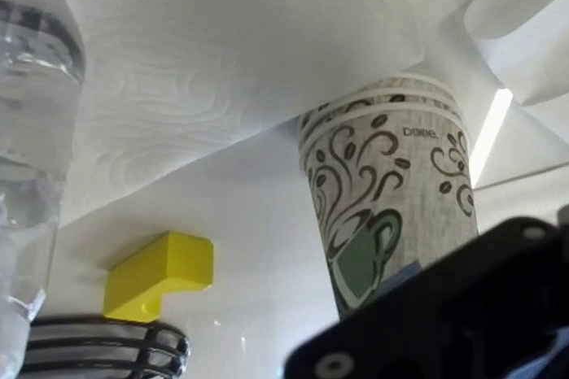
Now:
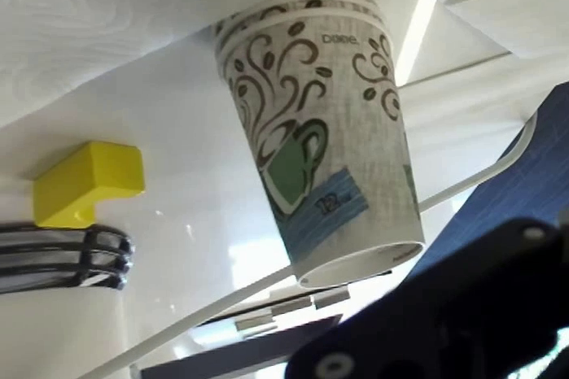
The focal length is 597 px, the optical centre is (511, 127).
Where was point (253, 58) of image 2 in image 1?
[335, 148]
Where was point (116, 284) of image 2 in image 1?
out of view
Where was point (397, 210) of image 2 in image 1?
hidden
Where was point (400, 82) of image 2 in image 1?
[473, 182]
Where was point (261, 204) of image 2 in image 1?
[320, 311]
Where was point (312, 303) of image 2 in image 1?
out of view
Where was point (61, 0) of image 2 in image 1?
[167, 87]
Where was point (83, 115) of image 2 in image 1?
[167, 205]
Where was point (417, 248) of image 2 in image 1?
hidden
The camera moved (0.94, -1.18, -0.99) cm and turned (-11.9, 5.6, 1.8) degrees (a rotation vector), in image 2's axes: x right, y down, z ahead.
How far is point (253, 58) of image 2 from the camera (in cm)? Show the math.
In image 1: (335, 148)
Lens distortion: small
Without the rotation = (335, 148) rotated by (11.9, -5.6, -1.8) degrees = (265, 28)
Disparity in y = 28 − 58 = -30 px
Pixels from centre = 28 − 127 = -99 px
Depth = (focal length × move down − pixels from centre × move ahead) / disparity = (597 × (-1.18) − (-99) × (-0.99)) / (-30) = (-704.46 − 98.01) / (-30) = -802.47 / (-30) = 26.7 cm
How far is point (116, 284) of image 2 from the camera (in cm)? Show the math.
In image 1: out of view, so can't triangulate
Depth ≈ 49.0 cm
